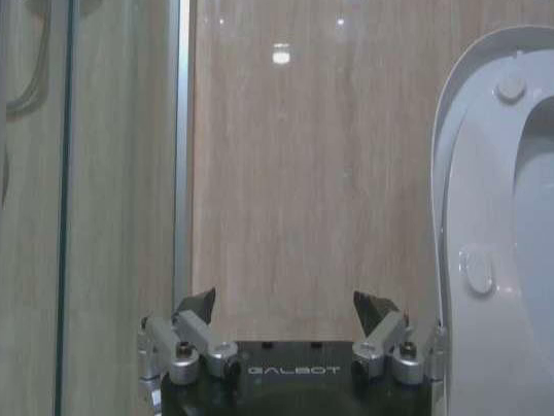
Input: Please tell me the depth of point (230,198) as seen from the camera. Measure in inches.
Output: 29.4 inches
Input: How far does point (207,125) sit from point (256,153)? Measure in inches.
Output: 4.8 inches
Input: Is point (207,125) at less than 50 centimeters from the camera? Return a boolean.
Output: false
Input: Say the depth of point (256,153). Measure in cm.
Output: 75.5 centimeters
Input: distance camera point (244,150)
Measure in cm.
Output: 75.8 centimeters
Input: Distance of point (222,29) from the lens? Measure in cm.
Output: 77.9 centimeters
